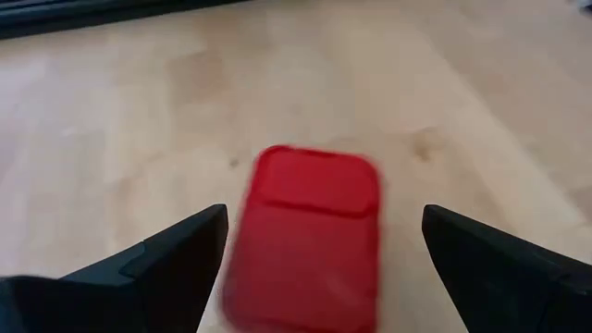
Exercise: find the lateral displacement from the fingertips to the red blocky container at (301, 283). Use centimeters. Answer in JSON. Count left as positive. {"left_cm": 0.9}
